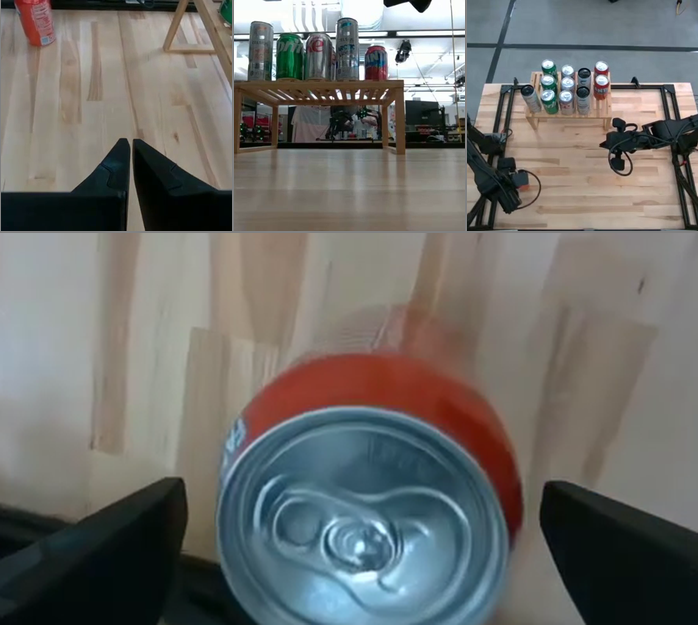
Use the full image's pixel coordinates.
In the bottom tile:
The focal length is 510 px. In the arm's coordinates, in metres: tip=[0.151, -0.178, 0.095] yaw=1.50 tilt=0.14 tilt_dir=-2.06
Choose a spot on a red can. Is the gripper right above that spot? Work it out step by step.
Red can: at (365, 524)
Going straight down, the gripper lands at: (365, 499)
Gap right in the image ≈ 0.002 m
Gap up in the image ≈ 0.006 m (as if seen from straight overhead; perspective puts the point's pixel below the landing spot)
Image right, in the arm's axes = (cos(yaw), sin(yaw)) = (cos(1.50), sin(1.50)) = (0.071, 0.997)
Image up, in the arm's axes = (-sin(yaw), cos(yaw)) = (-0.997, 0.071)
Move = gap right × image right + gap up × image up = 0.002 × (0.071, 0.997) + 0.006 × (-0.997, 0.071) = (-0.006, 0.002) m
New position = tip + move = (0.151, -0.178) + (-0.006, 0.002) = (0.145, -0.176) m
Distance to move = √((-0.006)² + 0.002²) = 0.006 m
Lined up (within 0.02 m)? 0.006 < 0.02, so yes
